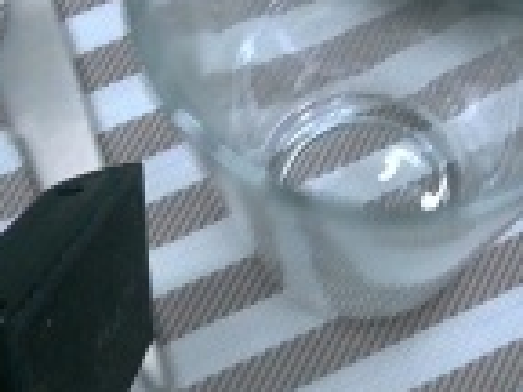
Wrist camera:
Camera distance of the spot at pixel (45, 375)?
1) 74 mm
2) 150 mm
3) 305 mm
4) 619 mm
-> 1
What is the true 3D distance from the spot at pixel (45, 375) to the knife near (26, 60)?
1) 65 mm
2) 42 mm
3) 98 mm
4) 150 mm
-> 4
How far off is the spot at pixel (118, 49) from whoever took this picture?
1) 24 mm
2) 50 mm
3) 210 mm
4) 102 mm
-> 3
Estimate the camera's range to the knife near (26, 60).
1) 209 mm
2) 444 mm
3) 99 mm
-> 1
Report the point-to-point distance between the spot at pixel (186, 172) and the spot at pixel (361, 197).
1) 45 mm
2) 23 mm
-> 1
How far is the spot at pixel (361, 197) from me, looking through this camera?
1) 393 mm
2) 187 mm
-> 2
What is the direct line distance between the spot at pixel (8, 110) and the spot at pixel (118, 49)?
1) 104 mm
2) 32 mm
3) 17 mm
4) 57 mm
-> 2
